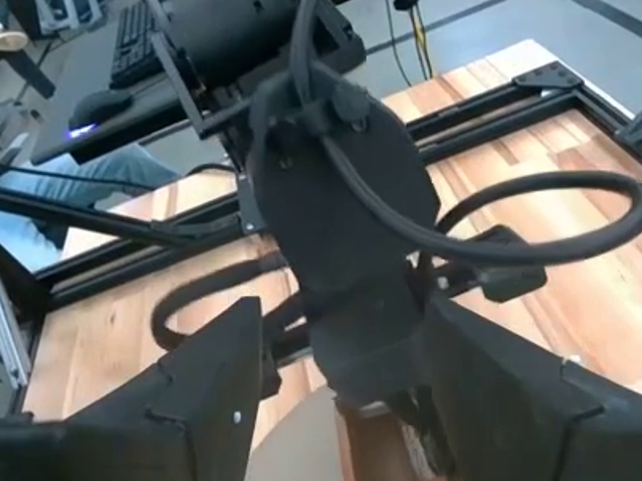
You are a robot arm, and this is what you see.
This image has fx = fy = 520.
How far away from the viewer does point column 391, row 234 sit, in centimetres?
That's 18.9cm.
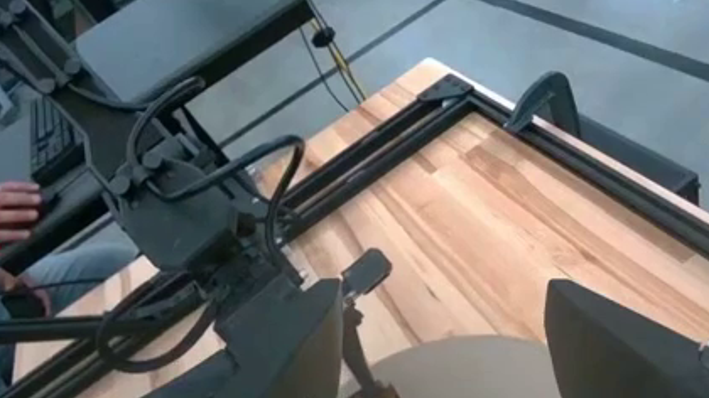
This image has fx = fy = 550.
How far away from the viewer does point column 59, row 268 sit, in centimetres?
That's 95.9cm.
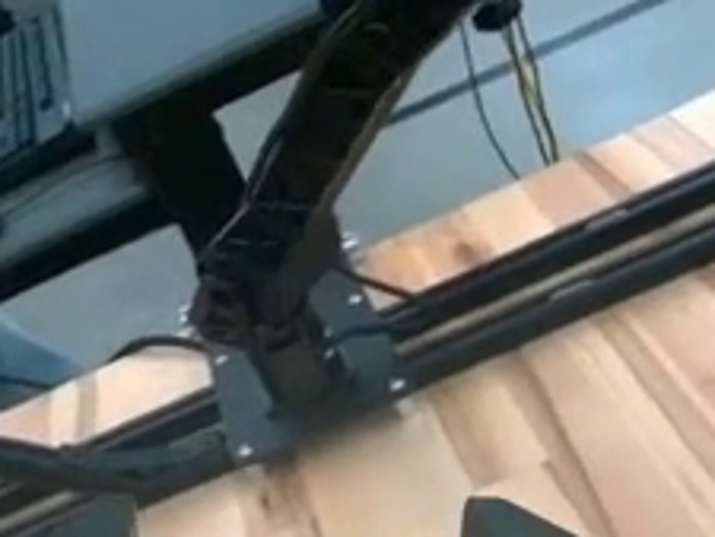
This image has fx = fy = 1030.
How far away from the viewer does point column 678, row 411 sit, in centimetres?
That's 60.3cm.
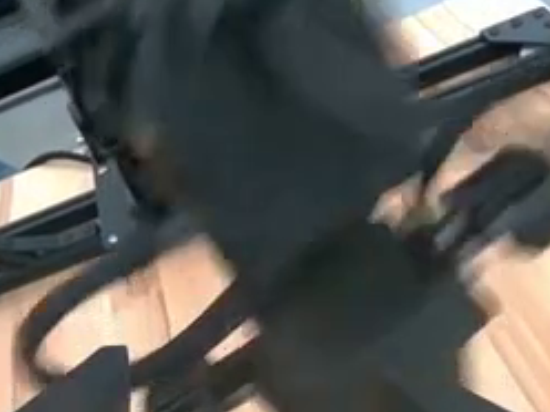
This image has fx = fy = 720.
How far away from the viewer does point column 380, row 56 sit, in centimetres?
That's 17.4cm.
